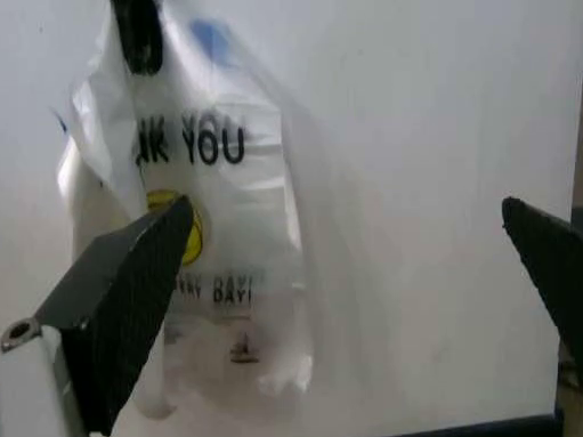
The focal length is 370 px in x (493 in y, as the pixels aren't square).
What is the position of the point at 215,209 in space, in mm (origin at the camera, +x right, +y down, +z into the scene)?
(-87, -8, 427)

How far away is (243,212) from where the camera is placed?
16.63 inches

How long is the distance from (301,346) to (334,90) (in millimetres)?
231

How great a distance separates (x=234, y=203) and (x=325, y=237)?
0.423 feet

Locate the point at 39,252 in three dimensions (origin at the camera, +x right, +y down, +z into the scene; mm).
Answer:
(-339, 34, 510)

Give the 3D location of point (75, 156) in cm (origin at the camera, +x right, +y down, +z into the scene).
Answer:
(-22.3, -4.8, 38.8)

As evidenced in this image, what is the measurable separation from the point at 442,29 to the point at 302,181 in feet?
0.686

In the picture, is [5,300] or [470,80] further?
[5,300]

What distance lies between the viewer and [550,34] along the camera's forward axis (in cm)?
40.3

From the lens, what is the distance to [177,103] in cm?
41.7

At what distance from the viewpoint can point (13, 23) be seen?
0.431 metres

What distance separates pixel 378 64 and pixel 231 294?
0.268 m

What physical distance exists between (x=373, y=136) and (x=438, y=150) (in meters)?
0.081

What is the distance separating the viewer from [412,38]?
411 millimetres

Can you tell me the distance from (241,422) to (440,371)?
0.302 metres

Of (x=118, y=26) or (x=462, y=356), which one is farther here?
(x=462, y=356)

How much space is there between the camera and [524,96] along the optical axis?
1.388 feet

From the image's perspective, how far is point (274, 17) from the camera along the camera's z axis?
414 mm

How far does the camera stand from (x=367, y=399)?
55.2cm

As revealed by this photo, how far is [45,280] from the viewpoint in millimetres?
519
